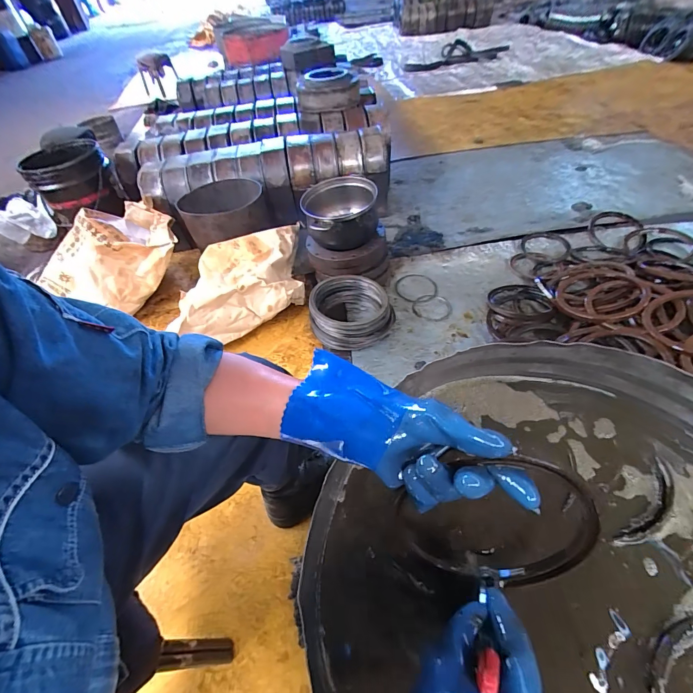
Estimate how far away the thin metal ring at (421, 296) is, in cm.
110.4
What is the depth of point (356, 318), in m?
0.932
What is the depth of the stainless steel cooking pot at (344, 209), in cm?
103.8
